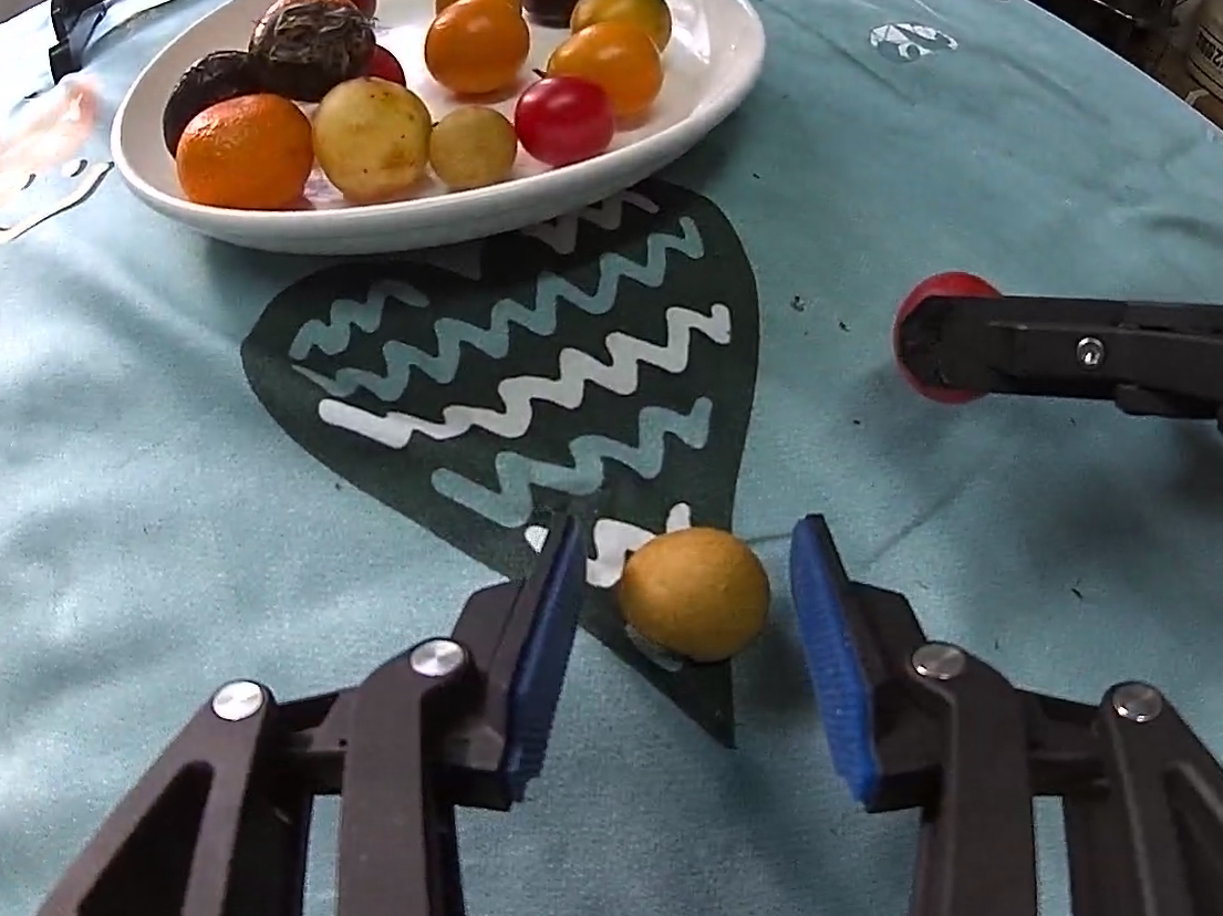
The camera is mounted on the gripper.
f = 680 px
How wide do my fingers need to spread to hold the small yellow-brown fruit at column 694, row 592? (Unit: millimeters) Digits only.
28
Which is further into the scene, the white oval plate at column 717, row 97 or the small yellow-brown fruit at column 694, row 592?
white oval plate
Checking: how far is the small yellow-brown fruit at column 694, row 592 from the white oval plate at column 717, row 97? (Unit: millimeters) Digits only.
142
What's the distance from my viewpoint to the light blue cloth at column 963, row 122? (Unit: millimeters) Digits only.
275
